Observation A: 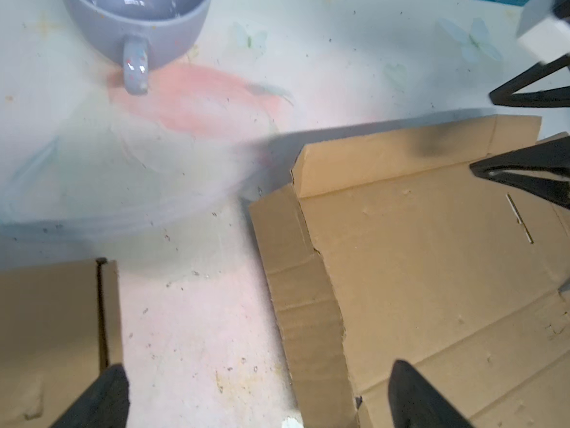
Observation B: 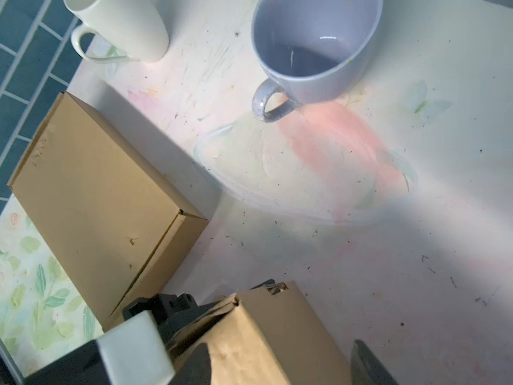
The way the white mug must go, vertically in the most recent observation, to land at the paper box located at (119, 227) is down.
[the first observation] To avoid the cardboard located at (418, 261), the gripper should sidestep left.
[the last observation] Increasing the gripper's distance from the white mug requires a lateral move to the right.
